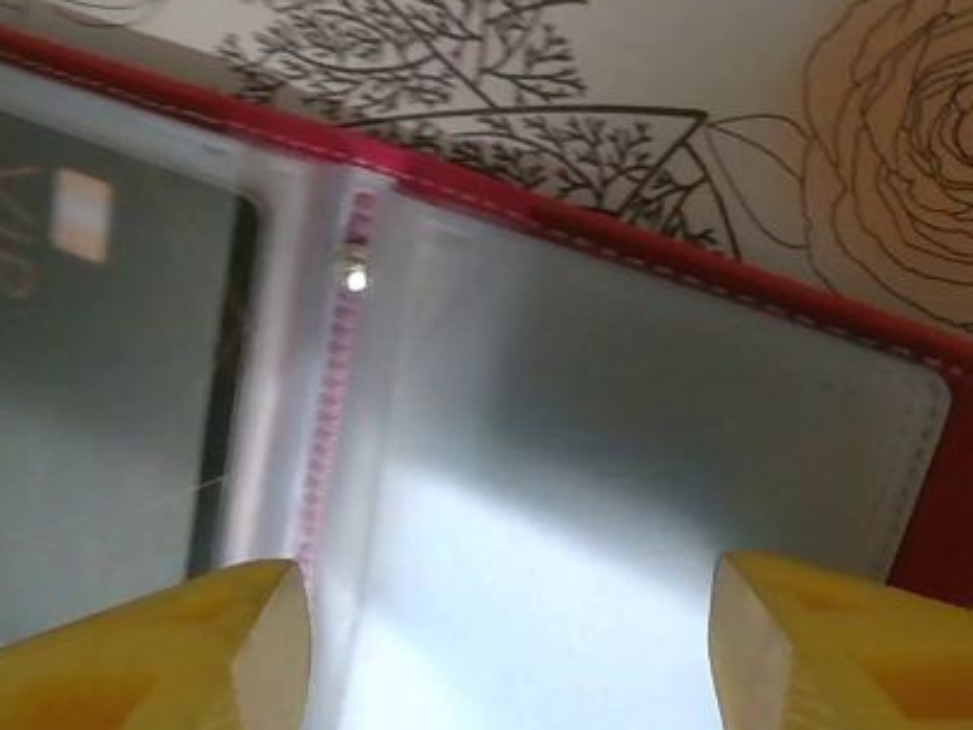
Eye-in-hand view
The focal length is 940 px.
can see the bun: no
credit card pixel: [83, 338]
